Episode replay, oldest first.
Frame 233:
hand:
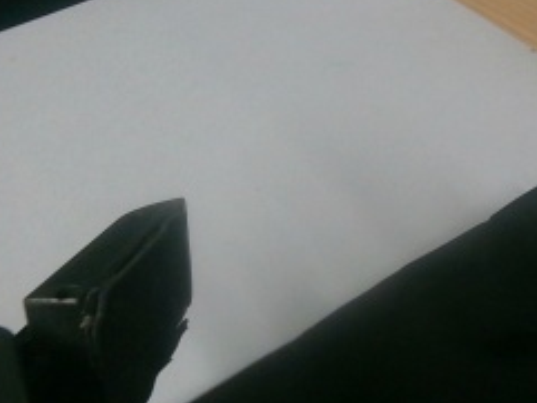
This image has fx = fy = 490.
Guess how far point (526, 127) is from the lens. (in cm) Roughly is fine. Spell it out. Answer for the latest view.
twenty-one centimetres
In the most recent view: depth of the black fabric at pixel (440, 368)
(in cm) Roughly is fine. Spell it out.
fifteen centimetres
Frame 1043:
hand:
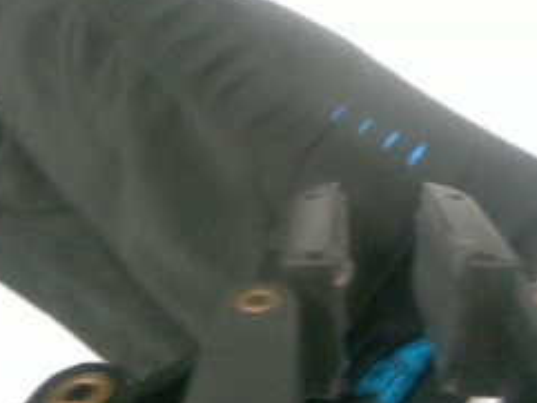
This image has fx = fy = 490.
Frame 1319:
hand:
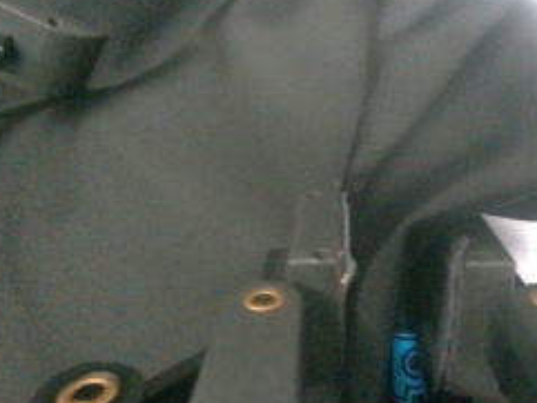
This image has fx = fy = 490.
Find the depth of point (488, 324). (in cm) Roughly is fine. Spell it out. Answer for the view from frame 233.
fifteen centimetres
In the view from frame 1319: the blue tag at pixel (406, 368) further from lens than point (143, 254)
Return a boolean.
false
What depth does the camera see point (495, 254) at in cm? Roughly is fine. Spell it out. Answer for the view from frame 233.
sixteen centimetres
